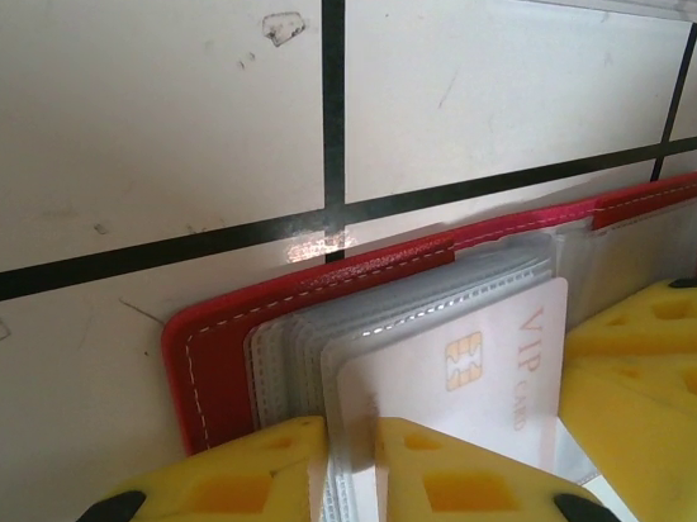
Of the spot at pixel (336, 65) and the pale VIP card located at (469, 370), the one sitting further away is the pale VIP card located at (469, 370).
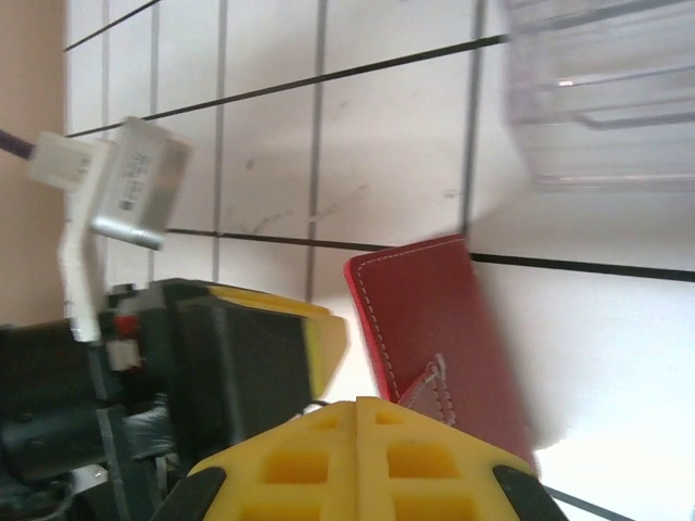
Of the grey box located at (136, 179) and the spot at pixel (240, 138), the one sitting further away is the spot at pixel (240, 138).
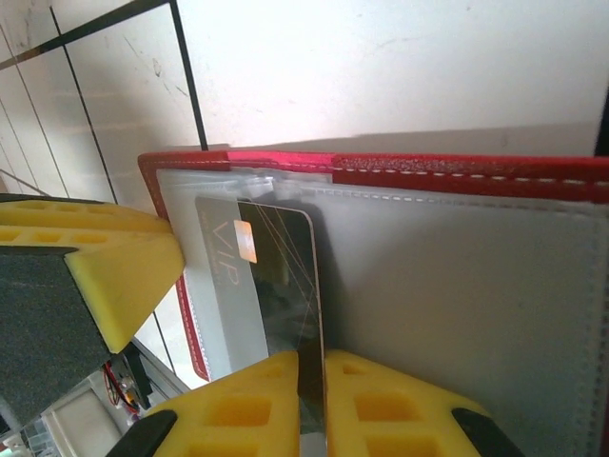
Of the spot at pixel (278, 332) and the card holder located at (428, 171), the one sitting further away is the spot at pixel (278, 332).
